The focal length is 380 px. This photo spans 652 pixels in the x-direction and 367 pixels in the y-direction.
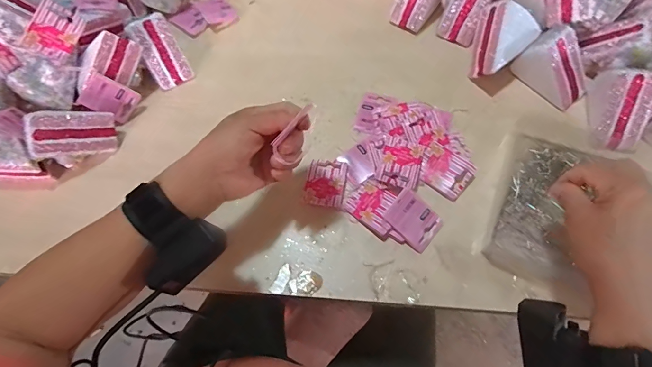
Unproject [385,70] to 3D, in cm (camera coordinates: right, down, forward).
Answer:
(8.2, -15.5, 51.9)

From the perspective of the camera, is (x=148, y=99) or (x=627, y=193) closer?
(x=627, y=193)

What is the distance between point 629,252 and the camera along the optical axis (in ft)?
0.931

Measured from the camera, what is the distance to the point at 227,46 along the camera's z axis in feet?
1.759

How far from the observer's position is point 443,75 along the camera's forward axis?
512 mm

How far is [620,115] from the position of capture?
1.450 ft

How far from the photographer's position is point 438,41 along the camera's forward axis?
53.2 centimetres

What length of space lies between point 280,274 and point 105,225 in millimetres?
175

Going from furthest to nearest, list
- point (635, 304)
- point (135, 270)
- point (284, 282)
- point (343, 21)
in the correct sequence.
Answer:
1. point (343, 21)
2. point (284, 282)
3. point (135, 270)
4. point (635, 304)

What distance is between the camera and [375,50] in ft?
1.749

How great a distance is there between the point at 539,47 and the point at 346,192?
0.975ft

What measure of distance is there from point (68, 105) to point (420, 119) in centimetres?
42.1

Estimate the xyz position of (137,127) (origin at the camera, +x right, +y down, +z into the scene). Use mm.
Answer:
(-243, -72, 485)

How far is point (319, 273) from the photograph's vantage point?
0.407 meters

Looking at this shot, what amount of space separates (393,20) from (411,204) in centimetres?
28.7

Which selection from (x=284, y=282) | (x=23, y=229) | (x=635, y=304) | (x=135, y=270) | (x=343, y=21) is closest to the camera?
(x=635, y=304)

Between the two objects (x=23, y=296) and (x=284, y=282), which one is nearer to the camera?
(x=23, y=296)

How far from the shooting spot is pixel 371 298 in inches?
15.58

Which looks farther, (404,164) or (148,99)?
(148,99)

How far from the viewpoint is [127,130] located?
18.89 inches

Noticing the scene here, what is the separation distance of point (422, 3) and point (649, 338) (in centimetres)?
44.7

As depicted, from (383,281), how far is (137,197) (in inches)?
9.98

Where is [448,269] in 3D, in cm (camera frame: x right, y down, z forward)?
(13.3, 9.2, 40.8)
